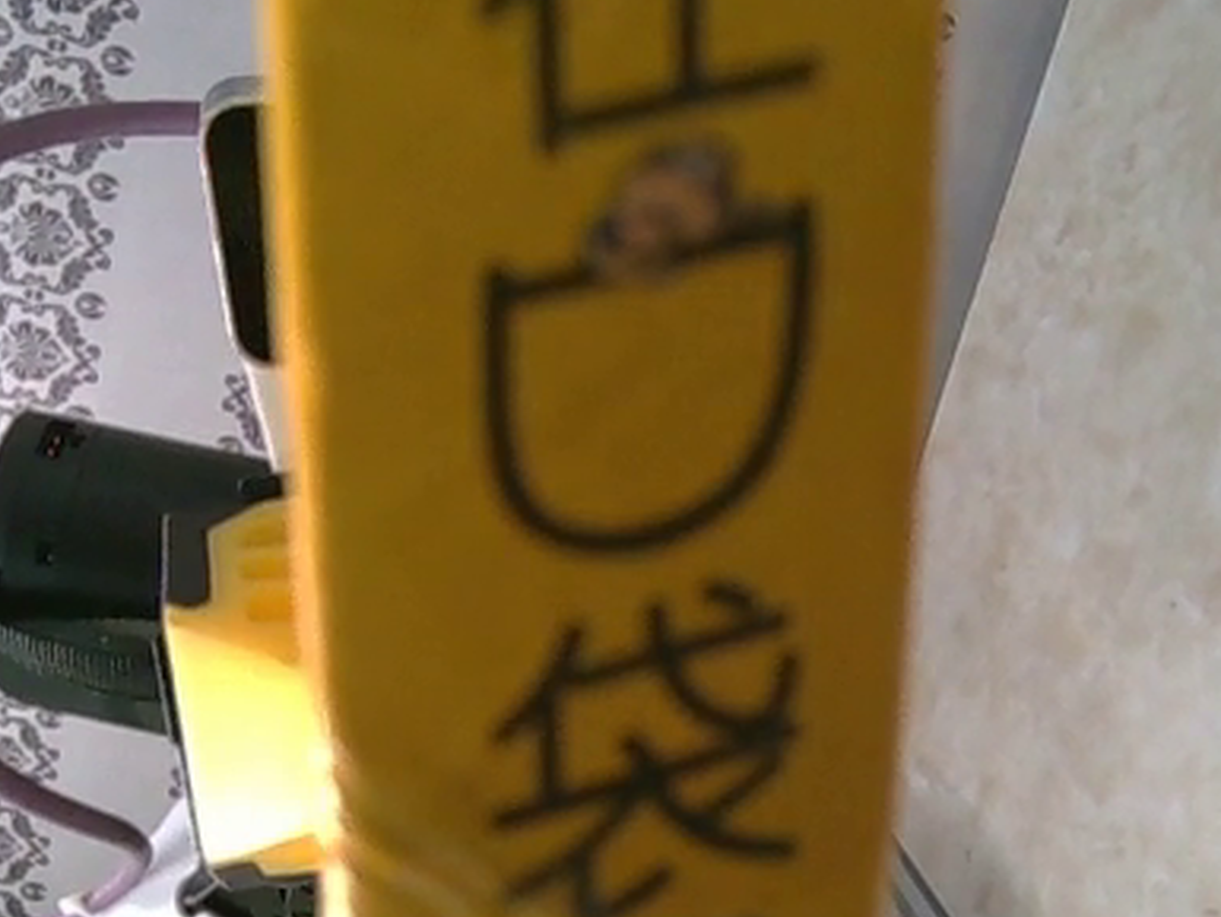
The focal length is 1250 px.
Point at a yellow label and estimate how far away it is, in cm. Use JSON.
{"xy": [600, 150], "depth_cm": 4.0}
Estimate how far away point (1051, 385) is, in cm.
56.2
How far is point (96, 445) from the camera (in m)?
0.285
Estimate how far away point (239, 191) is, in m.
0.231
